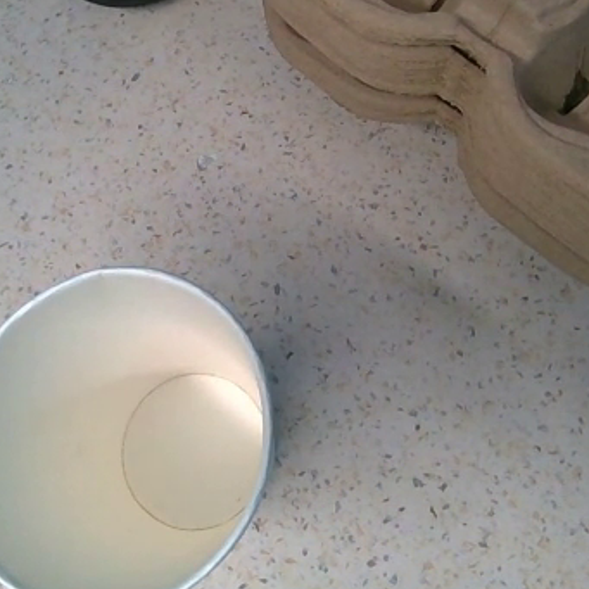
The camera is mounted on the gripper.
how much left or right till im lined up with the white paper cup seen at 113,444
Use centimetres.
It's 6.9 cm left.

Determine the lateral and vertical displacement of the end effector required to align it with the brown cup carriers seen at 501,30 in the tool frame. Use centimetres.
It's 7.2 cm right and 3.1 cm up in the gripper's frame.

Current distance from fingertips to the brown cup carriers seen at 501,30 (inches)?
Estimated at 7.1 in.

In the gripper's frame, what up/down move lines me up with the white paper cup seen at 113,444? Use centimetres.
In the end effector's frame, the vertical correction needed to align with the white paper cup seen at 113,444 is 12.9 cm down.

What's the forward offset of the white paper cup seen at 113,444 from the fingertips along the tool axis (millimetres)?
About 138 mm along the axis.

